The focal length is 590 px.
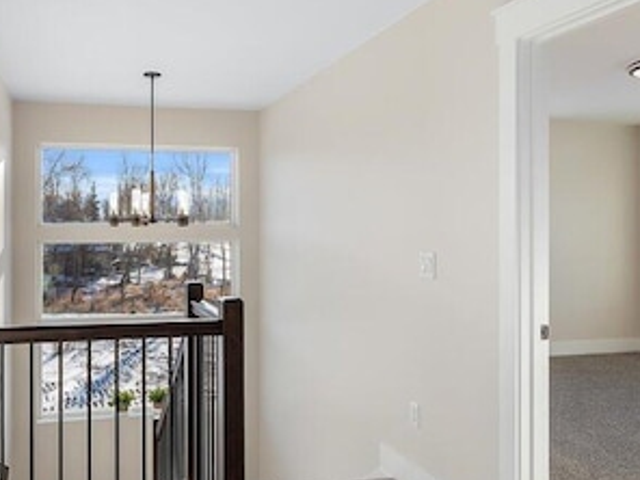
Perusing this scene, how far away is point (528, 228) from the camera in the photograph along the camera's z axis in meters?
2.43

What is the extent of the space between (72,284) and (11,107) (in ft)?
5.33

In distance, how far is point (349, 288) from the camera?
3769 mm

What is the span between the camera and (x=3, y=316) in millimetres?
4062

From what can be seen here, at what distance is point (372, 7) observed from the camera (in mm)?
3031

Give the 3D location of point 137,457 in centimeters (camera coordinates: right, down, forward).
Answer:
(-170, 201, 525)

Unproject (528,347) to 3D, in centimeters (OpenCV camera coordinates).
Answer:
(75, 40, 241)

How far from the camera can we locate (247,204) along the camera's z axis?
5.50 m

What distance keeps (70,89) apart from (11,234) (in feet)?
4.35

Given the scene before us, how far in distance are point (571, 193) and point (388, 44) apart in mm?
4455

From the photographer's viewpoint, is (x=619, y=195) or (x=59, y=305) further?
(x=619, y=195)

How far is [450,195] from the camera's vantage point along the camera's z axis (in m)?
2.82

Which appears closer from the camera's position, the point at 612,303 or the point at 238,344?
the point at 238,344

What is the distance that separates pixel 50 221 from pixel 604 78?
15.3 ft

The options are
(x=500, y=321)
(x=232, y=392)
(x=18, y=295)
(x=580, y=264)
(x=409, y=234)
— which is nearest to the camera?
(x=232, y=392)

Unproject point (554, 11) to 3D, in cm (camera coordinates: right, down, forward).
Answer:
(79, -80, 227)

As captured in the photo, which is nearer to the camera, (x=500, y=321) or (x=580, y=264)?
(x=500, y=321)

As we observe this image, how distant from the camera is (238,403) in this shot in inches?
82.4

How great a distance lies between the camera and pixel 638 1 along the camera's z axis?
2055 millimetres

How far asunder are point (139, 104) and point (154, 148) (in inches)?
15.9

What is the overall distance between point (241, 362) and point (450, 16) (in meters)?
1.82

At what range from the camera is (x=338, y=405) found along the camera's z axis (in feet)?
12.7

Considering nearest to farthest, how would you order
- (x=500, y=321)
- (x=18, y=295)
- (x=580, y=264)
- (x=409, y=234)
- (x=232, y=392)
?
(x=232, y=392) → (x=500, y=321) → (x=409, y=234) → (x=18, y=295) → (x=580, y=264)
